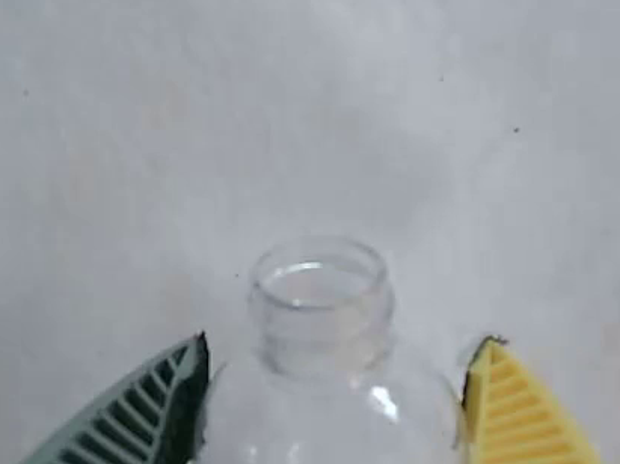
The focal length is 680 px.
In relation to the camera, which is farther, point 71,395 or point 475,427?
point 71,395

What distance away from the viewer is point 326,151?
0.491 ft

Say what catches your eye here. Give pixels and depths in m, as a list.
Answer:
- white table (6, 68): 0.146 m

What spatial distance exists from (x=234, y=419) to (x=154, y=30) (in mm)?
85

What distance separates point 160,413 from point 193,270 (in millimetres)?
49

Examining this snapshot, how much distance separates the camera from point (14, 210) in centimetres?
14.9

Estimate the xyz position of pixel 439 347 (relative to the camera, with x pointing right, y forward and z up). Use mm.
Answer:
(29, 155, -26)

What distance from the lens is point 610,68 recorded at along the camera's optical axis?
0.15 metres

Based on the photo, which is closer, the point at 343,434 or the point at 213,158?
the point at 343,434

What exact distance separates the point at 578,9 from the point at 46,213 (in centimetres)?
12.3

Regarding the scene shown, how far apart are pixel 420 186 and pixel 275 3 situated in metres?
0.05

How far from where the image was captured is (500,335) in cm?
15.5

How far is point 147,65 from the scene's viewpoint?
14.7 cm

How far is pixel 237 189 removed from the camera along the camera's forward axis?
15.0cm

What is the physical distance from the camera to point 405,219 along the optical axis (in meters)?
0.15

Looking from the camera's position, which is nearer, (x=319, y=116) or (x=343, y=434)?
(x=343, y=434)

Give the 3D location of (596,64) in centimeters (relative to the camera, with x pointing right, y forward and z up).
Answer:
(6.0, 15.0, 3.6)

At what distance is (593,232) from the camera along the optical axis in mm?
154
